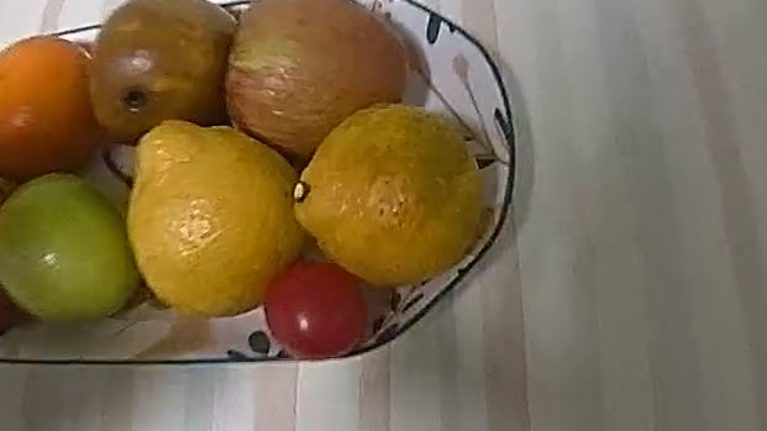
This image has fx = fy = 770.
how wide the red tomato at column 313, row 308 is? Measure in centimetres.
Approximately 3.2 centimetres.
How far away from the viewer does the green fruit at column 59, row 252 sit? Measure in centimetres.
Maybe 24.9 centimetres.
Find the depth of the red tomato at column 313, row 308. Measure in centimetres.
Estimated at 23.4 centimetres.
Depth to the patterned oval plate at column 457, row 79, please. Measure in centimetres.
It's 28.9 centimetres away.
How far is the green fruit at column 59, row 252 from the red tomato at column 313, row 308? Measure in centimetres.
Around 9.3 centimetres, point to point.
